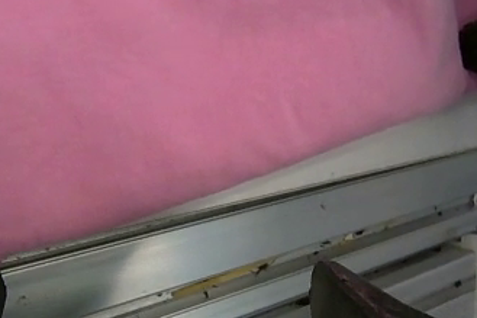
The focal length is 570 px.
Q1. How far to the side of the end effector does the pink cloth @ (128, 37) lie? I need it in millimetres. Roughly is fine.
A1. left by 6

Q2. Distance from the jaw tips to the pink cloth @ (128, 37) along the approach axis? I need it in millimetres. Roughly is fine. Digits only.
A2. 37

